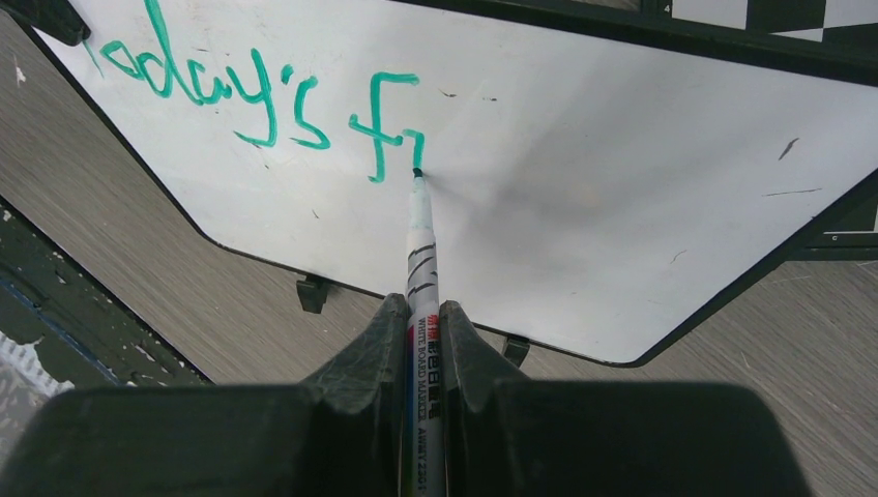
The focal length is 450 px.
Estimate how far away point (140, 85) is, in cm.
18.0
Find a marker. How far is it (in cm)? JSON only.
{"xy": [421, 424], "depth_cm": 10.0}
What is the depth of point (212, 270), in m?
0.350
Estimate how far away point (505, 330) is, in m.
0.284
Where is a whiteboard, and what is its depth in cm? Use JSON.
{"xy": [598, 145], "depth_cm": 13.7}
